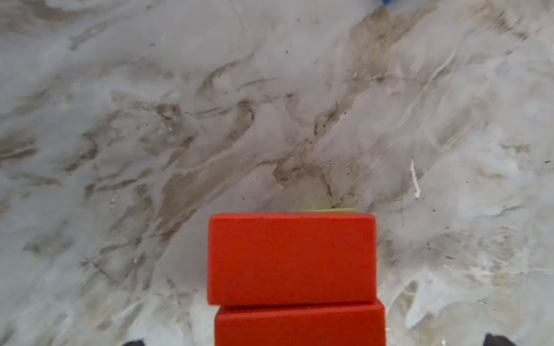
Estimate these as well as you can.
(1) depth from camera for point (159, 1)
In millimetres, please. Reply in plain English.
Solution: 172 millimeters from the camera.
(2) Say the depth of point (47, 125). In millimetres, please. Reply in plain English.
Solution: I'd say 170 millimeters.
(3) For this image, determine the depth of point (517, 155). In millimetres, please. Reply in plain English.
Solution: The camera is 163 millimeters from point (517, 155).
